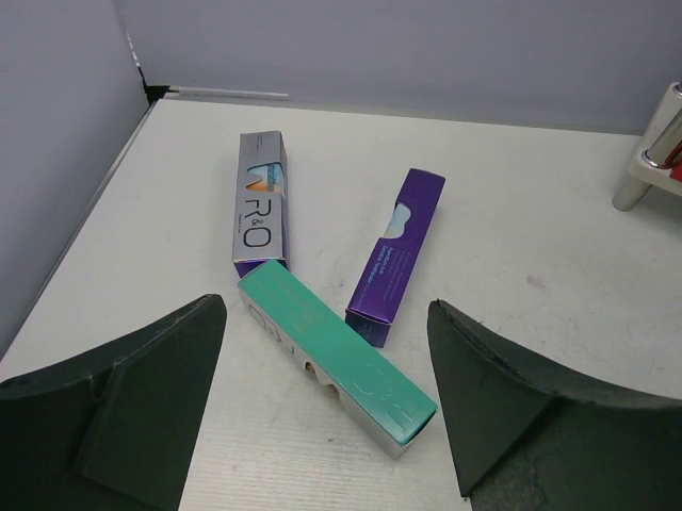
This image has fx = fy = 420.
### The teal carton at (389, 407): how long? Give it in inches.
It's 7.2in long.

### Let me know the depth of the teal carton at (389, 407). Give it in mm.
About 295mm from the camera.

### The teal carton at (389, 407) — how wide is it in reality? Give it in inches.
About 1.7in.

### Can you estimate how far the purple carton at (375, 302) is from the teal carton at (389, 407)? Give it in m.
Roughly 0.085m in a straight line.

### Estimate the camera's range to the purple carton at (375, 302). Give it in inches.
Roughly 13.6in.

